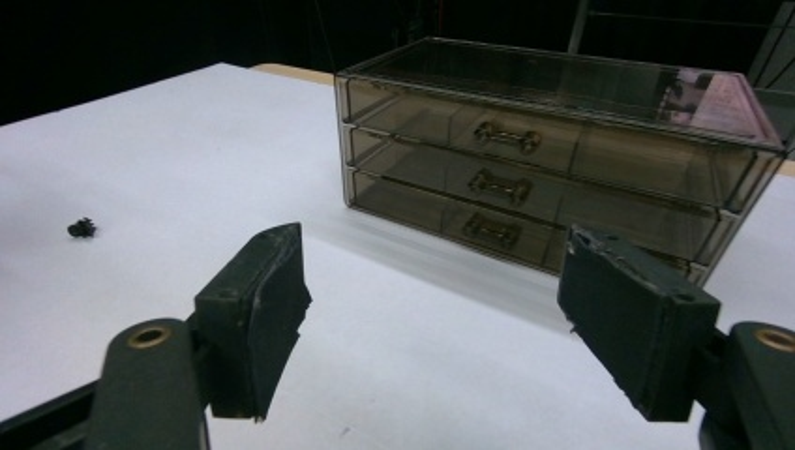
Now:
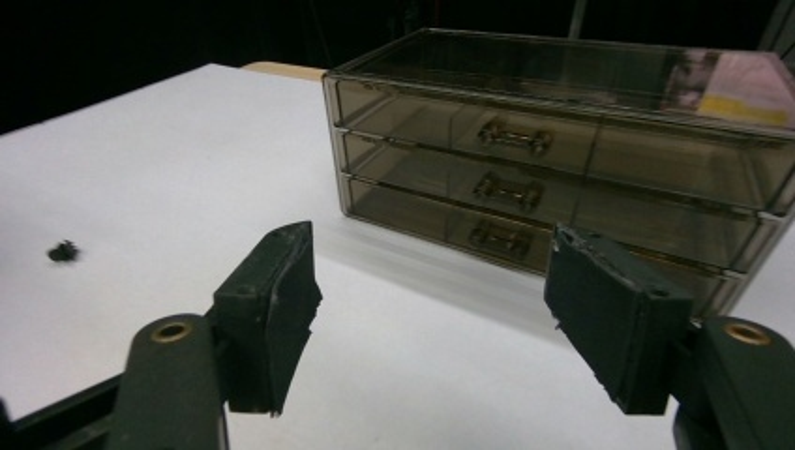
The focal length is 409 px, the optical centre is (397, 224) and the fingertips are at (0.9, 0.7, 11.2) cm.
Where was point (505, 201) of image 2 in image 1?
[496, 195]
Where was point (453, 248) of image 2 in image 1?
[446, 239]
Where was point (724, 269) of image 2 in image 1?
[690, 261]
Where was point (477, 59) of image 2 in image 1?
[477, 68]
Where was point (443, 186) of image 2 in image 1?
[441, 180]
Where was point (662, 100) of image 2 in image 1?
[646, 113]
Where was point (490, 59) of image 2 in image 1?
[489, 67]
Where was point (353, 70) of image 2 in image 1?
[362, 71]
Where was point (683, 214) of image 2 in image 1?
[656, 210]
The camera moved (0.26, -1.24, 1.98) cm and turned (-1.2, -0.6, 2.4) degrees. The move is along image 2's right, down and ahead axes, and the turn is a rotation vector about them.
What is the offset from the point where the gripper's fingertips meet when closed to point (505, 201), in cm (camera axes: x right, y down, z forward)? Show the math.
Same point in image 1: (496, 195)
Lens distortion: small
Without the rotation = (496, 195) rotated by (1.2, 0.6, -2.4) degrees = (499, 182)
Parallax in y = 182 - 201 = -19 px
Pixels from centre = 182 - 224 = -42 px
Depth = (focal length * move down - pixels from centre * move ahead) / parallax = (409 * (-1.24) - (-42) * 1.98) / (-19) = (-507.16 - (-83.16)) / (-19) = -424 / (-19) = 22.3 cm
Right of the camera = (x - centre x) * depth / focal length = (505 - 397) * 22.3 / 409 = 5.9 cm
Down from the camera = (y - centre y) * depth / focal length = (201 - 224) * 22.3 / 409 = -1.3 cm
Offset = (right, down, depth) - fingertips = (5.9, -1.3, 22.3) - (0.9, 0.7, 11.2) = (5.0, -2.0, 11.1) cm
If I closed now, would that point be between the fingertips? no
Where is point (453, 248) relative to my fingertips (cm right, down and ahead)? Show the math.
Same point in image 1: (446, 239)
Lens distortion: small
Without the rotation = (446, 239) rotated by (1.2, 0.6, -2.4) degrees = (451, 228)
Parallax in y = 228 - 248 = -20 px
Pixels from centre = 228 - 224 = 4 px
Depth = (focal length * move down - pixels from centre * move ahead) / parallax = (409 * (-1.24) - 4 * 1.98) / (-20) = (-507.16 - 7.92) / (-20) = -515.08 / (-20) = 25.8 cm
Right of the camera = (x - centre x) * depth / focal length = (453 - 397) * 25.8 / 409 = 3.5 cm
Down from the camera = (y - centre y) * depth / focal length = (248 - 224) * 25.8 / 409 = 1.5 cm
Offset = (right, down, depth) - fingertips = (3.5, 1.5, 25.8) - (0.9, 0.7, 11.2) = (2.6, 0.8, 14.6) cm
If I closed now, would that point be between the fingertips? no
